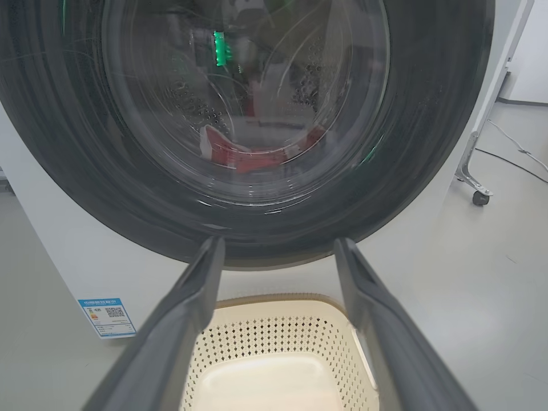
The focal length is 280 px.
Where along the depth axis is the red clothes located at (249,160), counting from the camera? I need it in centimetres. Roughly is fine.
about 39 centimetres
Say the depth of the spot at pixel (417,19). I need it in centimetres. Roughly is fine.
about 24 centimetres
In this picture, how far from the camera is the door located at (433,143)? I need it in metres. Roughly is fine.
about 0.30 metres
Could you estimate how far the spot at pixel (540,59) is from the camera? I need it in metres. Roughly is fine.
about 2.24 metres
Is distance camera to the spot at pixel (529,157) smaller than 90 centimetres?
no
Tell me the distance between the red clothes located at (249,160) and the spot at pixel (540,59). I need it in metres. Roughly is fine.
about 3.22 metres
